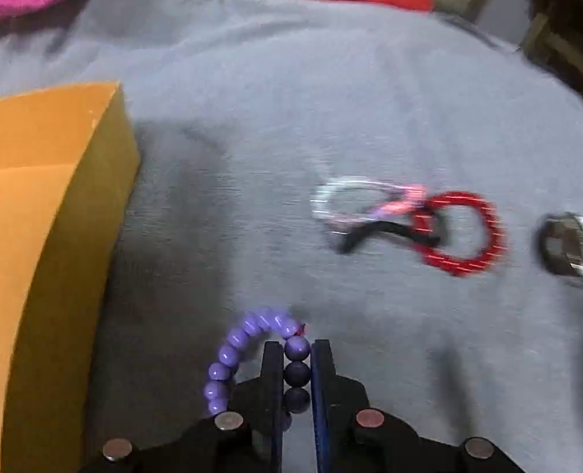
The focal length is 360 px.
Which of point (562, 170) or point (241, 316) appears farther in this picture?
point (562, 170)

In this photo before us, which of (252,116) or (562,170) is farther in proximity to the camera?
(562,170)

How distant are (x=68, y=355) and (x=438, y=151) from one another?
0.267m

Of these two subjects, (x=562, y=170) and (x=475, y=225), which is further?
(x=562, y=170)

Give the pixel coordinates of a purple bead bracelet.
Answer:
[234,355]

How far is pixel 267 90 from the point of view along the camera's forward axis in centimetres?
27.2

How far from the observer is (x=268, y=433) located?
0.220ft

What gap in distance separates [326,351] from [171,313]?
0.294 ft

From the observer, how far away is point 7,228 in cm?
17.3

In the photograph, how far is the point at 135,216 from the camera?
19.0 centimetres

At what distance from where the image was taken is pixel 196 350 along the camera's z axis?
0.505 ft

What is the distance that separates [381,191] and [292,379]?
0.143m

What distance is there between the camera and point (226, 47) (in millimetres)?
319

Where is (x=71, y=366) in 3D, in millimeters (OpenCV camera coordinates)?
(-93, 53, 122)

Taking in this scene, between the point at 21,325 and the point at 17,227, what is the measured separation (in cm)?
12.3

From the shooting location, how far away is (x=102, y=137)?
15.0cm

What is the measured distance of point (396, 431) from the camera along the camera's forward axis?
0.210 ft

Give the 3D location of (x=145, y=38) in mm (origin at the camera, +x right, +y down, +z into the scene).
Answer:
(-162, -226, 332)
